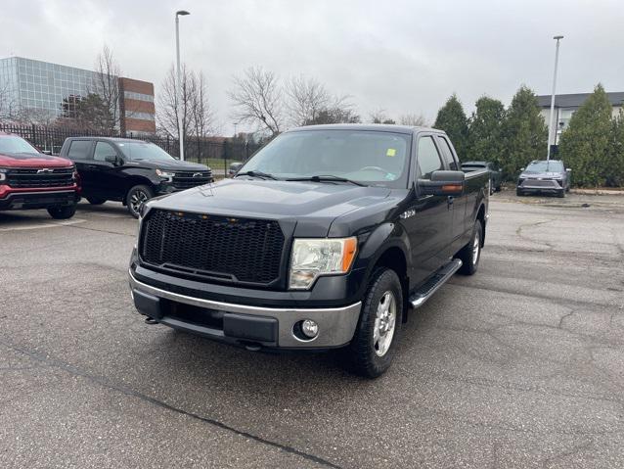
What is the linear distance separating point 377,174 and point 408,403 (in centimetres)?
194

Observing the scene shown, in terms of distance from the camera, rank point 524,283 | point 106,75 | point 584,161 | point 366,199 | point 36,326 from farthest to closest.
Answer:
point 106,75, point 584,161, point 524,283, point 36,326, point 366,199

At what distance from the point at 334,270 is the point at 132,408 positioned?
1555 millimetres

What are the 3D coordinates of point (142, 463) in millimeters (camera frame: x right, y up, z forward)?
(-894, -1205, 2563)

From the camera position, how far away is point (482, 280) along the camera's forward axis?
6.62 metres

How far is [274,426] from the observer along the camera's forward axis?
116 inches

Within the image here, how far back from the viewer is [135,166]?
1139 cm

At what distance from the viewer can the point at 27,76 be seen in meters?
69.4

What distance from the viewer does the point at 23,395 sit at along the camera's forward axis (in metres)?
3.22

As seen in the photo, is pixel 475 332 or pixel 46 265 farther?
pixel 46 265

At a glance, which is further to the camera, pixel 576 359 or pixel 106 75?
pixel 106 75

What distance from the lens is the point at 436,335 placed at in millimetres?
4503

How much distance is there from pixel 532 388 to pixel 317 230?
6.48 feet

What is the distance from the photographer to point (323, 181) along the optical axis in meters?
4.19

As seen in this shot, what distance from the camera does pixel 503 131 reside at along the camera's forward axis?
89.7ft

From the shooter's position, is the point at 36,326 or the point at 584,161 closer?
the point at 36,326

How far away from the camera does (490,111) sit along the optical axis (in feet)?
90.7

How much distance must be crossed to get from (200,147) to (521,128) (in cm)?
1735

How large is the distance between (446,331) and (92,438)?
313 centimetres

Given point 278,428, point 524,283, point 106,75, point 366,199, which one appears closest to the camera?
point 278,428

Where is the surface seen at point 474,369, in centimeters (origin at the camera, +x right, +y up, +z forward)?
(126, -105, 378)

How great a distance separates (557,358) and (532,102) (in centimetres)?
2604

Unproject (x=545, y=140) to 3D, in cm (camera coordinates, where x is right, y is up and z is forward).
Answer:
(1288, 519, 2690)
